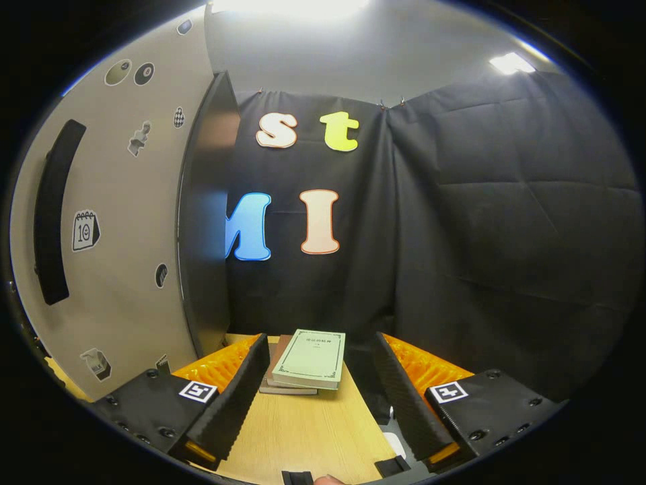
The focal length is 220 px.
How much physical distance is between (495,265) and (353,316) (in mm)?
586

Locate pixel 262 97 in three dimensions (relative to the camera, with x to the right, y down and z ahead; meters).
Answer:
(-0.285, -0.786, 0.771)

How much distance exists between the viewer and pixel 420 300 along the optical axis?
712 millimetres

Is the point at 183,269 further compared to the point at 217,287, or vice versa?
the point at 217,287

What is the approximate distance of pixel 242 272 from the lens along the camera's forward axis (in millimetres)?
780

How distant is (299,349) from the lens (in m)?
0.497

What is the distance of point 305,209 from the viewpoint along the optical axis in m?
0.817

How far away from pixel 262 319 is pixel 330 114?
3.533 ft

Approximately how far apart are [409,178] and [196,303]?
83.5 cm

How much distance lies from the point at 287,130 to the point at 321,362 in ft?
3.163

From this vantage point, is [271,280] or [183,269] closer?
[183,269]

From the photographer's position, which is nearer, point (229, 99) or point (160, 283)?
point (160, 283)

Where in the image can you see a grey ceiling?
(308, 60)

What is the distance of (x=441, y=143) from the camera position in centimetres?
62.2

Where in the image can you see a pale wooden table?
(308, 431)

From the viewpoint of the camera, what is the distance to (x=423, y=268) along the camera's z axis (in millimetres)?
713

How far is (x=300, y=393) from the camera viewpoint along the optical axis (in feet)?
1.356

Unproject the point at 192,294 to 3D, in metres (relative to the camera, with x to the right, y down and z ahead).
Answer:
(-0.253, 0.111, 0.347)

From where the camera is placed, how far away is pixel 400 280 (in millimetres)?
769
